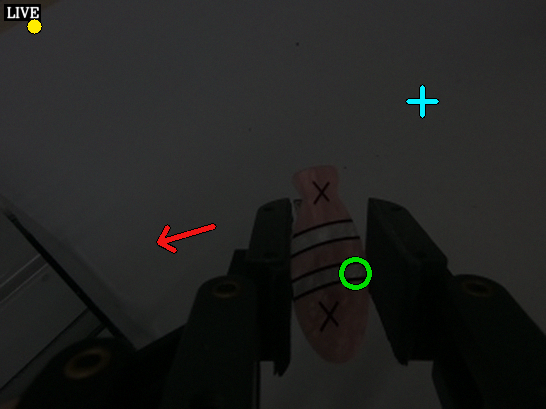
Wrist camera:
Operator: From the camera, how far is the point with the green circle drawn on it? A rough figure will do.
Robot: It's about 0.09 metres away.
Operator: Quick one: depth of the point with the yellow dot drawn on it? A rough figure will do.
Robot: The depth is 0.29 metres.
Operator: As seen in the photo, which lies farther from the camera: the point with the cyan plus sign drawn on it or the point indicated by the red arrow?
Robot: My answer is the point with the cyan plus sign drawn on it.
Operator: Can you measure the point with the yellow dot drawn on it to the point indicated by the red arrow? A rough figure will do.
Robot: I get 0.22 metres.
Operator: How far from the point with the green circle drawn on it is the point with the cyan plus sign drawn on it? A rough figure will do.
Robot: Estimated: 0.15 metres.
